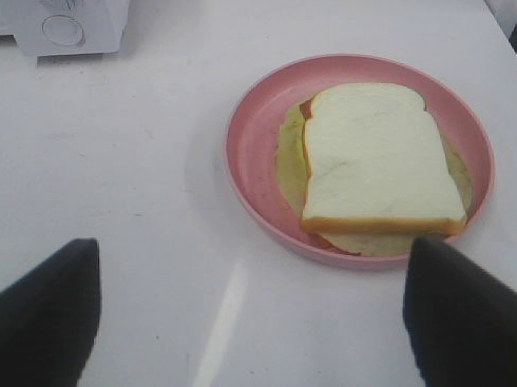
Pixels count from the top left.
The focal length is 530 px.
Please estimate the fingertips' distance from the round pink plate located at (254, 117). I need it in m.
0.343 metres
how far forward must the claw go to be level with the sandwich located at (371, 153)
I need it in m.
0.251 metres
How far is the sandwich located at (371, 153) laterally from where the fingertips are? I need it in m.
right by 0.090 metres
